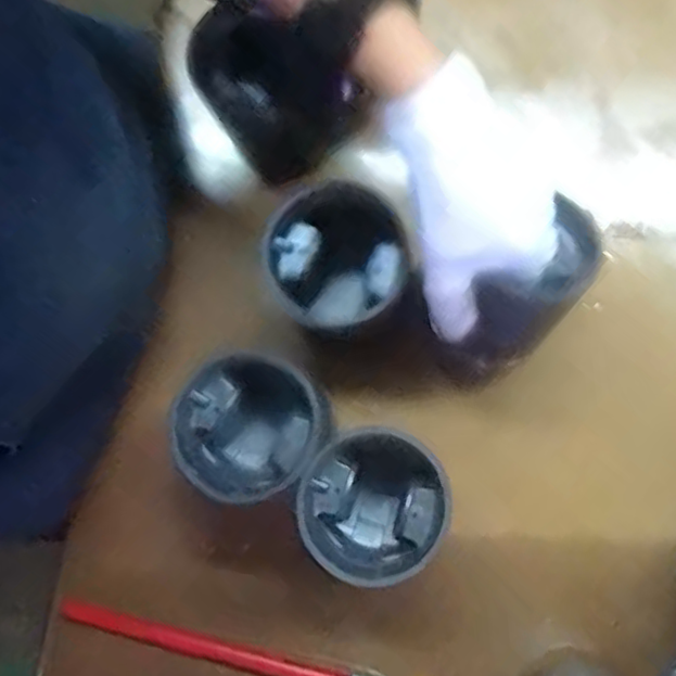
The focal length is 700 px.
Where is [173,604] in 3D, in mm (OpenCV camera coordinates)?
(-117, 194, 540)

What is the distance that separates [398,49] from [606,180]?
0.271 meters

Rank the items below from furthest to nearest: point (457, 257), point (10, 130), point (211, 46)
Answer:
point (211, 46) → point (457, 257) → point (10, 130)

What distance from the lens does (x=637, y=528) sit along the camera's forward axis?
0.517 m

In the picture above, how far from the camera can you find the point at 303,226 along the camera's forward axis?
0.475m

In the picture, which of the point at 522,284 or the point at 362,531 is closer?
the point at 522,284

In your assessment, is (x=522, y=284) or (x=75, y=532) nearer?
(x=522, y=284)

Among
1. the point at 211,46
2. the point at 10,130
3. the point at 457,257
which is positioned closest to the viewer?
the point at 10,130

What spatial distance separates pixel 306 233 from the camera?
0.474m

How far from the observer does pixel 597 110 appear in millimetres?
555

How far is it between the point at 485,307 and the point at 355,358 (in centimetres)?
15.4

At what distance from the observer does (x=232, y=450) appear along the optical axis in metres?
0.494

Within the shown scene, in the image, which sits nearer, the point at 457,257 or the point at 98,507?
the point at 457,257

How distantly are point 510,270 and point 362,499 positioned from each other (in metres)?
0.199

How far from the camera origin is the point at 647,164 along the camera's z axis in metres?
0.544

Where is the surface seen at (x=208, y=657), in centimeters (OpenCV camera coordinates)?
(-8.8, 22.5, 52.2)

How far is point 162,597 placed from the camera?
1.774 feet

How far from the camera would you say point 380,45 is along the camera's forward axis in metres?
0.349

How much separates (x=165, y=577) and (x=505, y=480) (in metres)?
0.264

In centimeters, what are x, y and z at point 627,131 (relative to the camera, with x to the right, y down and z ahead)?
(24.2, -17.2, 55.1)

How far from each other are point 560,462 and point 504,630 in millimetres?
135

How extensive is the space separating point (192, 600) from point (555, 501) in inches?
11.03

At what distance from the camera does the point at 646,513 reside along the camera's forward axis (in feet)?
1.699
